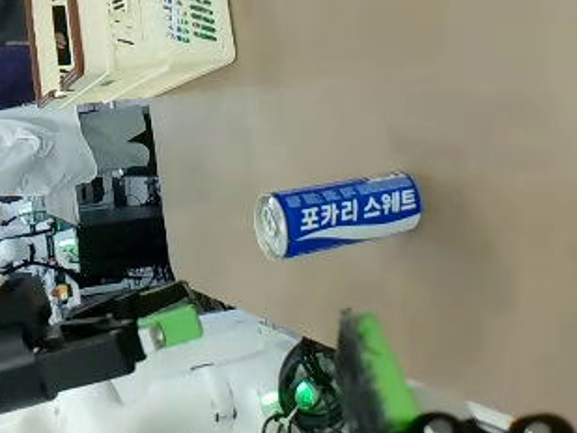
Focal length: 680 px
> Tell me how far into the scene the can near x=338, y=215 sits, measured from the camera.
The estimated depth of the can near x=338, y=215 from the camera is 51.9 centimetres.
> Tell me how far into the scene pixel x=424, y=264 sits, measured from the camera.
The estimated depth of pixel x=424, y=264 from the camera is 56.1 centimetres.
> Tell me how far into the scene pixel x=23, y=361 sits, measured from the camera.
The estimated depth of pixel x=23, y=361 from the camera is 42.0 centimetres.
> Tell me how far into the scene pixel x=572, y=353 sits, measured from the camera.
The estimated depth of pixel x=572, y=353 from the camera is 42.6 centimetres.
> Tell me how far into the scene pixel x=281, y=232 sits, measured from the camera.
The estimated depth of pixel x=281, y=232 from the camera is 50.9 centimetres.
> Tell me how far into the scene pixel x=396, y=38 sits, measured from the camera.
The estimated depth of pixel x=396, y=38 from the camera is 54.4 centimetres.
